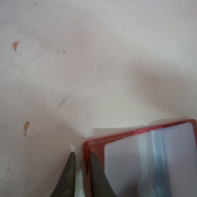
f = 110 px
Q: Let me know the depth of the card holder @ <94, 146>. I need it in inches. Digits only.
A: 4.0
Q: Point <24, 113>: more than 1 inch from the lens or not?
A: Yes
Q: Camera distance of point <142, 126>? I need it in inches. Digits only.
A: 5.2
Q: In this image, is point <129, 9> over 2 inches away from the camera?
A: Yes
Q: Is point <147, 124> less than 8.8 inches out from the lens?
A: Yes
Q: What's farther from the viewpoint: point <29, 57> or point <176, 187>?
A: point <176, 187>
